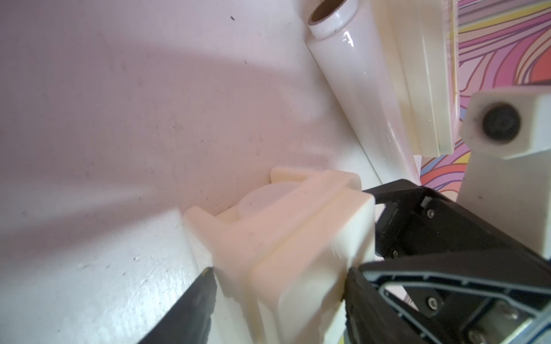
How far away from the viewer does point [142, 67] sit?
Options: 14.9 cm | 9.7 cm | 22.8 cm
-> 9.7 cm
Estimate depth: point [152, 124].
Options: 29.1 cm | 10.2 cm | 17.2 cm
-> 10.2 cm
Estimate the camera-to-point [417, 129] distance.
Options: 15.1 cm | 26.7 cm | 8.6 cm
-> 26.7 cm
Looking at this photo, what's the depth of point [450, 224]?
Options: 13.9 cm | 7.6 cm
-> 13.9 cm
